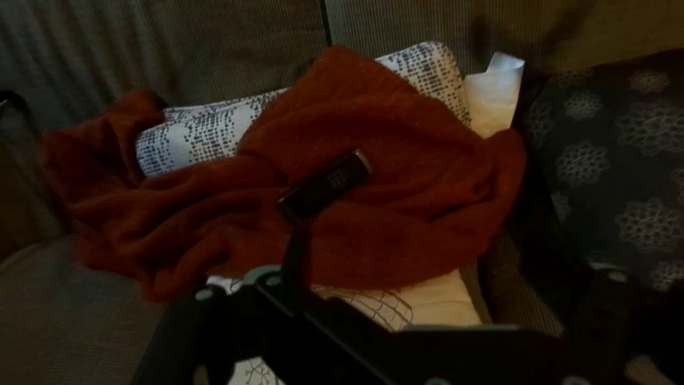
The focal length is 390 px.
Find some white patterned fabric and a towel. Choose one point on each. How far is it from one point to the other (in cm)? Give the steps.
White patterned fabric: pixel (198, 135), depth ≈ 64.4 cm
Towel: pixel (184, 225), depth ≈ 61.9 cm
Offset in the image plane ≈ 14.6 cm
Depth offset = 64.4 - 61.9 = 2.5 cm
Straight-line distance = sqrt(offset in the image plane^2 + depth offset^2) = sqrt(14.6^2 + 2.5^2) = 14.8 cm
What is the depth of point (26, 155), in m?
0.837
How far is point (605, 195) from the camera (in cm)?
57.9
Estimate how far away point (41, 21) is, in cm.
71.1
